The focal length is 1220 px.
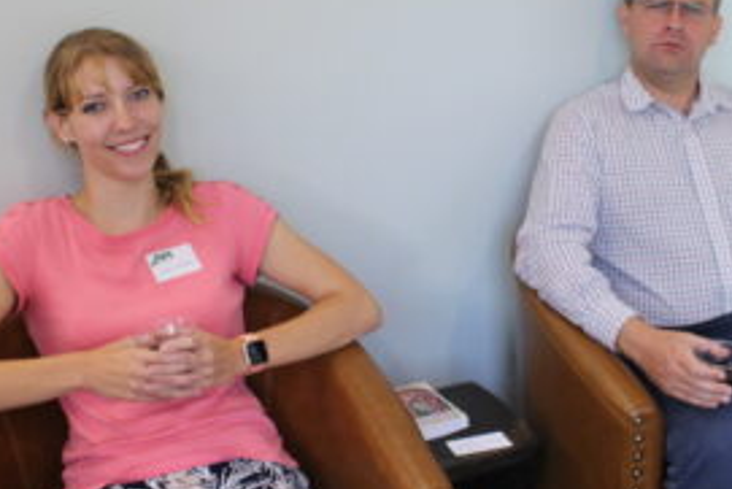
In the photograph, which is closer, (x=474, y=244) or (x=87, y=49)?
(x=87, y=49)

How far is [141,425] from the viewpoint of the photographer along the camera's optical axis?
207 cm

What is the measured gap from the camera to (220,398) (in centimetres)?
214

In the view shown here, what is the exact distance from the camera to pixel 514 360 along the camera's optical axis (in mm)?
2914

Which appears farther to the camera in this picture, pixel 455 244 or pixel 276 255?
pixel 455 244

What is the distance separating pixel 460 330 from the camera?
282 centimetres

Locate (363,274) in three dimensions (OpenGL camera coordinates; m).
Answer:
(0.00, -0.06, -2.66)

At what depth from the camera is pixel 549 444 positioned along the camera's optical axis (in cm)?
247

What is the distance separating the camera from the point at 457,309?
279cm

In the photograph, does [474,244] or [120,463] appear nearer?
[120,463]

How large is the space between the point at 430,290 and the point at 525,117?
1.46 feet

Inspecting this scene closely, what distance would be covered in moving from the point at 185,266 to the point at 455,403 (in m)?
0.72

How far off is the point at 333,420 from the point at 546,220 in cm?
65

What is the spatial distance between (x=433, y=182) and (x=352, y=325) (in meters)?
0.60

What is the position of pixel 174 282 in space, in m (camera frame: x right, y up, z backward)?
(-0.33, -0.06, -2.13)

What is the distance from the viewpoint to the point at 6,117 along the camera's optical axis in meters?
2.25

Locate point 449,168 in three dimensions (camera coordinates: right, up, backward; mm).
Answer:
(186, 167, -2676)

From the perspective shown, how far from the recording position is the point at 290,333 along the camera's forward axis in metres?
2.10

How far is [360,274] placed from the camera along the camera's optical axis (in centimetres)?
266

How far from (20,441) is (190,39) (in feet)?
2.61

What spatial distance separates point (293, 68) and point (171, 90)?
0.25 metres
